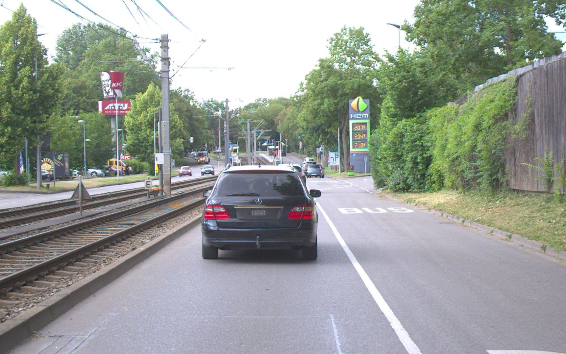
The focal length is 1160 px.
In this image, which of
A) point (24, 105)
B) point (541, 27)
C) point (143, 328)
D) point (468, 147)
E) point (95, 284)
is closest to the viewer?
point (143, 328)

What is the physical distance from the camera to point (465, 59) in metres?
48.0

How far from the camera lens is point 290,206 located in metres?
16.5

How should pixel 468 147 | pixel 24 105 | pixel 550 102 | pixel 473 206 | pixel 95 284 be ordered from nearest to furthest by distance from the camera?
pixel 95 284
pixel 550 102
pixel 473 206
pixel 468 147
pixel 24 105

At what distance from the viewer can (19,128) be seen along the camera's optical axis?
2921 inches

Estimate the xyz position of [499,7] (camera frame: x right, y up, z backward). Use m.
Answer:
(8.95, 6.97, -47.79)

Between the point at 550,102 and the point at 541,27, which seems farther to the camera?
the point at 541,27

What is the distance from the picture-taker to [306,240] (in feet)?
54.2

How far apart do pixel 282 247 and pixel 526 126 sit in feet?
46.8

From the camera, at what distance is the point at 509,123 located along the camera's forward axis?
31.4 metres

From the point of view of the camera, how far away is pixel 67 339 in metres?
9.87

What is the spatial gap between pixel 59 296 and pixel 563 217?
543 inches

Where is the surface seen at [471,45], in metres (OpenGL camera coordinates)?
(8.29, 5.73, -50.73)

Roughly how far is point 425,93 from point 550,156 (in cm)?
2231

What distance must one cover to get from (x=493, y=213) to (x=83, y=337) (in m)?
19.4

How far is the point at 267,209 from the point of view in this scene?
53.9 ft

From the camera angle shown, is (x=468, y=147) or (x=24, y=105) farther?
(x=24, y=105)

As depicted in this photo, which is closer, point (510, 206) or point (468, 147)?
point (510, 206)

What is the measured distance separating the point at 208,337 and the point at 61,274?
5646 millimetres

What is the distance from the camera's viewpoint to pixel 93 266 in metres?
16.4

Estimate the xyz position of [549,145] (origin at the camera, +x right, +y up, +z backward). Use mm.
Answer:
(6467, 760, -27992)

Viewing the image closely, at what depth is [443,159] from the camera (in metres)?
46.8

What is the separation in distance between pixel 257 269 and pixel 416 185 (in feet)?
111
